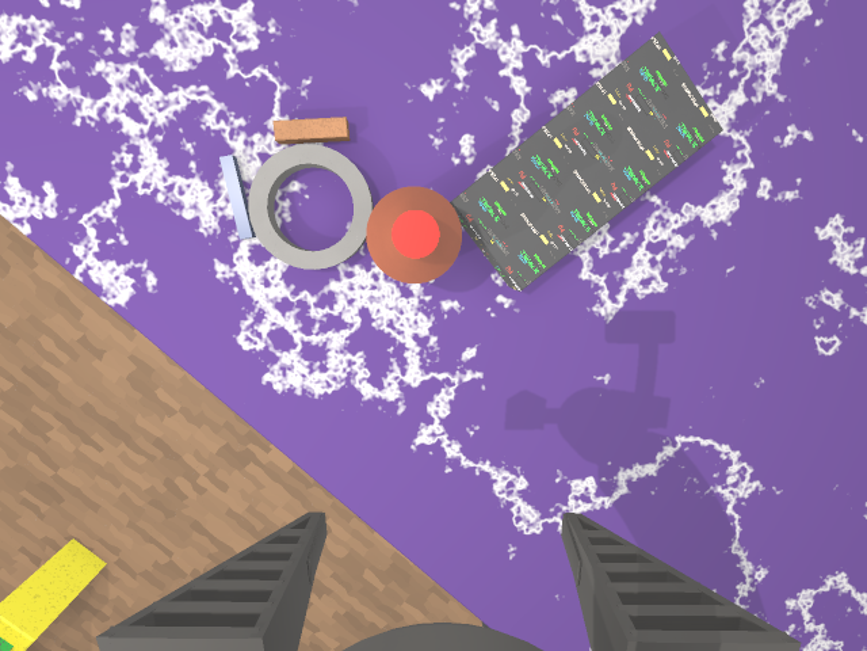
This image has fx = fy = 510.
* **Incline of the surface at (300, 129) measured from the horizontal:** 0°
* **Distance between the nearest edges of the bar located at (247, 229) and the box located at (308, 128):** 4.2 cm
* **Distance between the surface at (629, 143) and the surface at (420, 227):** 22.7 cm
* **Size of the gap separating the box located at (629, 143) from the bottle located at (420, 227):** 0.9 cm
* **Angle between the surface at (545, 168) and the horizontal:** 0°
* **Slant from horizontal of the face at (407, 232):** 0°
